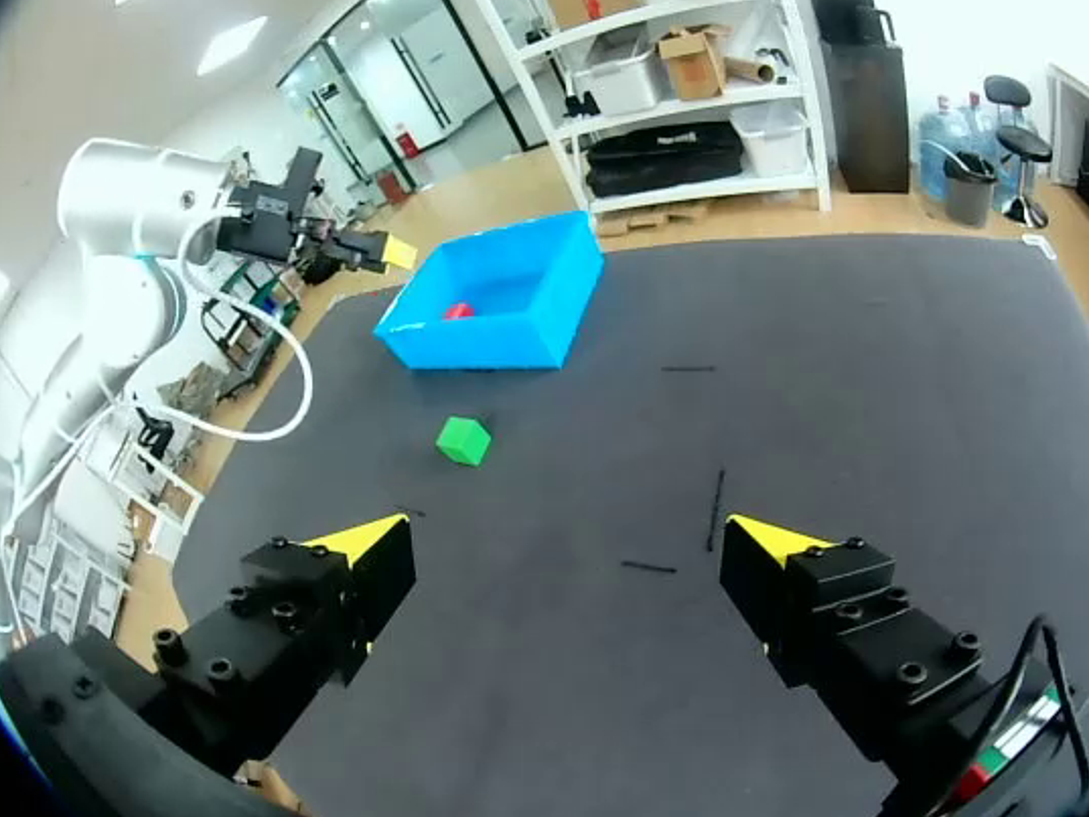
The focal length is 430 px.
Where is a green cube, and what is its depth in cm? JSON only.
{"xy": [463, 440], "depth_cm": 35.1}
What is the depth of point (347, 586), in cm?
6.5
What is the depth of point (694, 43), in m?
1.132
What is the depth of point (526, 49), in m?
1.390
